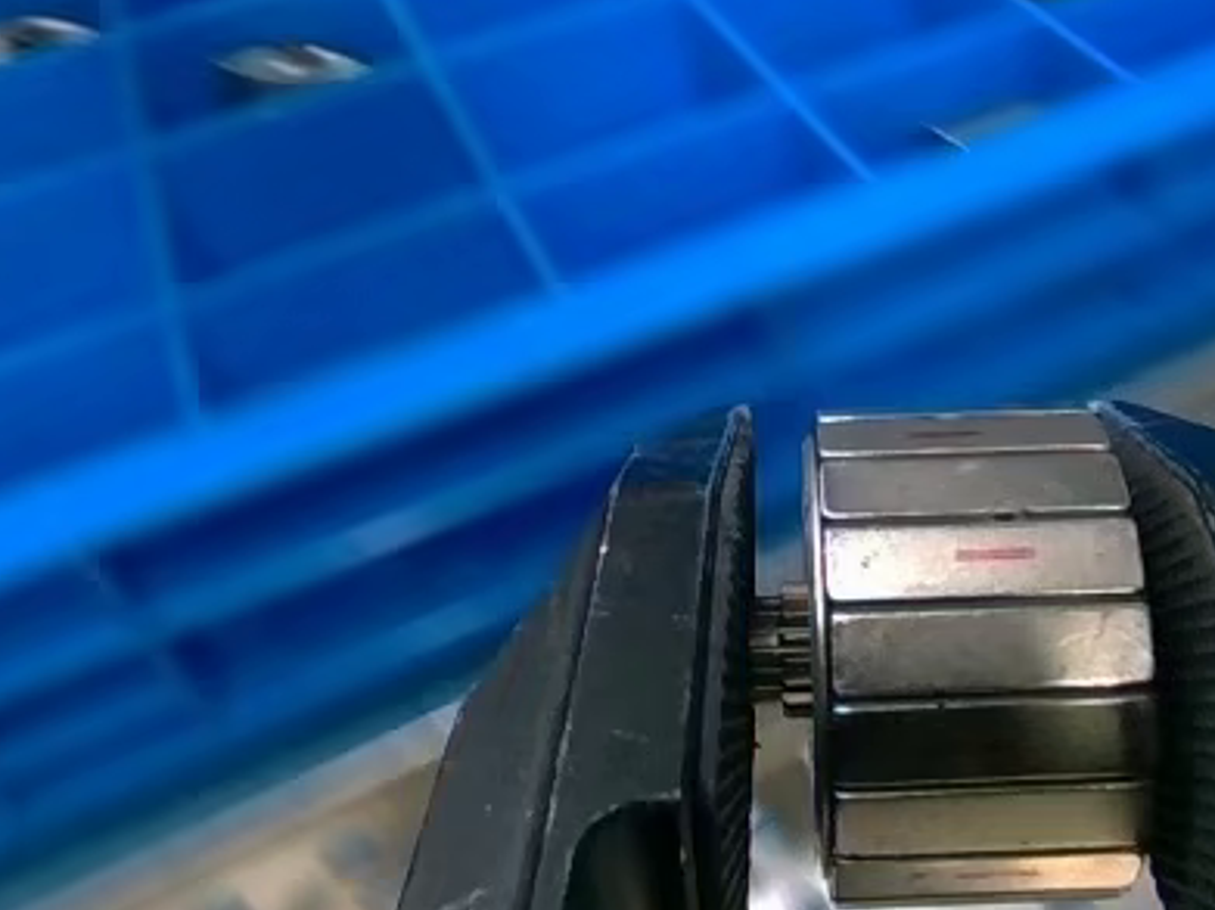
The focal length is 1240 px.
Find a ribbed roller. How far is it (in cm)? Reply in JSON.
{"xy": [977, 681], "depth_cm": 7.6}
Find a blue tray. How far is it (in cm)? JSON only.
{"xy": [169, 340], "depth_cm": 19.6}
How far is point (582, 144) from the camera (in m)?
0.256
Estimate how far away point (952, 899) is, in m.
0.084
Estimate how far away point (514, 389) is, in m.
0.154
